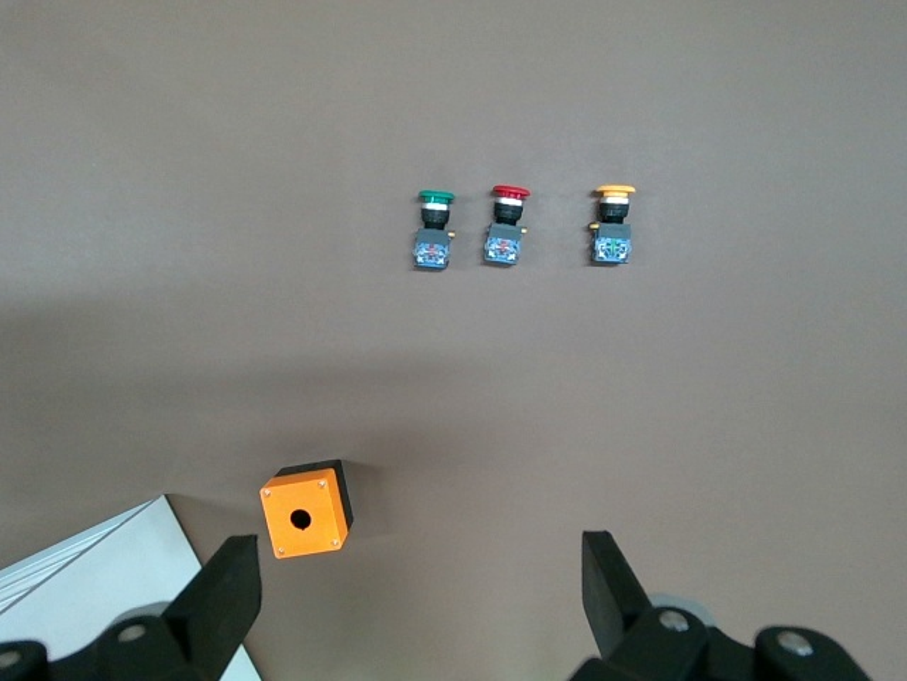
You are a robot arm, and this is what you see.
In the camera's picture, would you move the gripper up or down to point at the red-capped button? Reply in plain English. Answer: The gripper should go up.
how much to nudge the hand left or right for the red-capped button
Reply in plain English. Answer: From here, 2.5 inches to the right.
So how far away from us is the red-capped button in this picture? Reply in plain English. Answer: About 21.7 inches.
